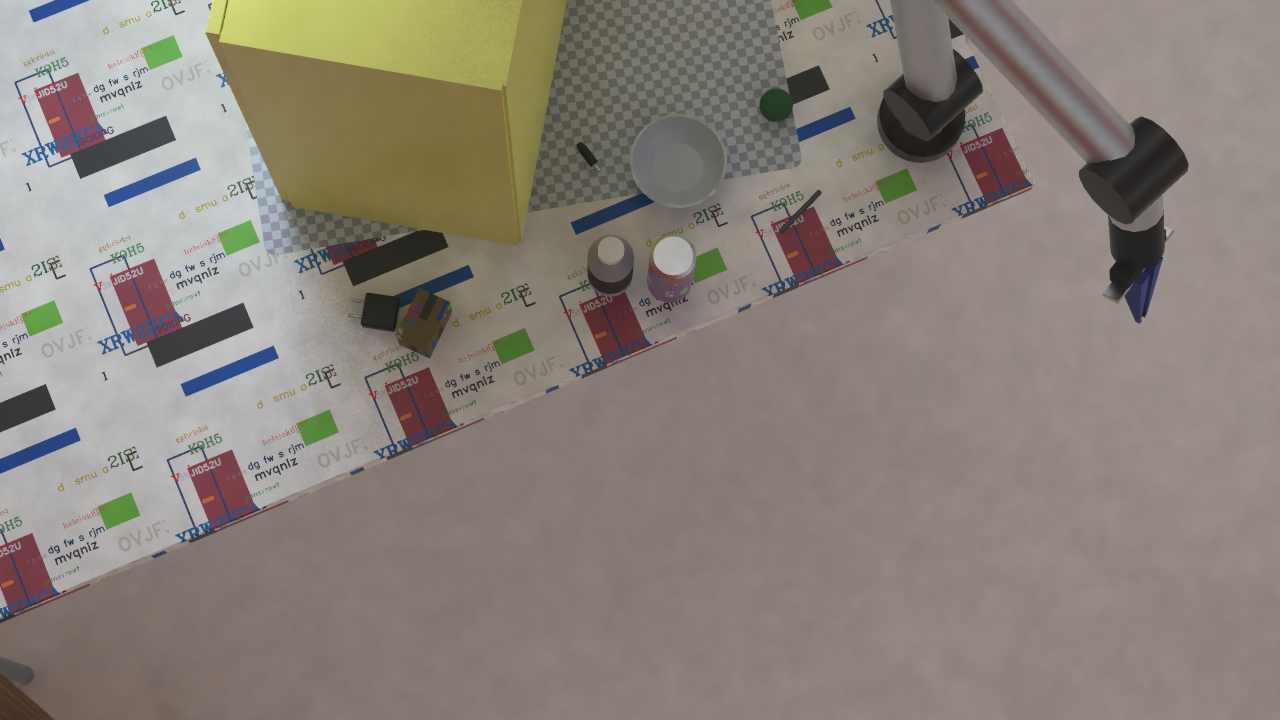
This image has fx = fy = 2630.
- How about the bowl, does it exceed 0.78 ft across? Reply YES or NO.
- NO
